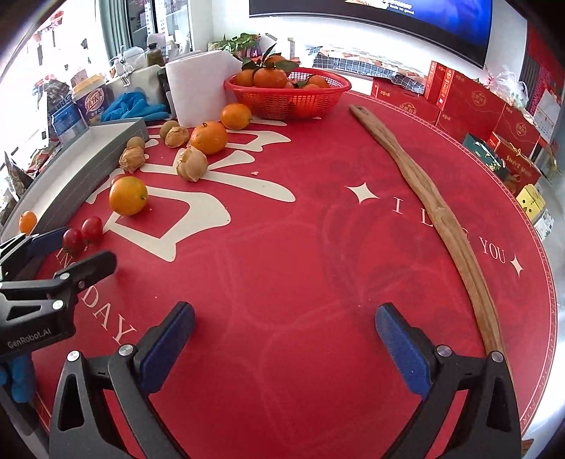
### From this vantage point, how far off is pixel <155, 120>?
Around 265 mm.

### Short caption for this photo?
Robot grippers over a festive table

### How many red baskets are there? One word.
One

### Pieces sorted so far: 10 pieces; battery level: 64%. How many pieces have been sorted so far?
So far, 10 pieces have been sorted.

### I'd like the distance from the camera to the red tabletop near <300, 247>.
Around 138 mm.

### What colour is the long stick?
Light brown

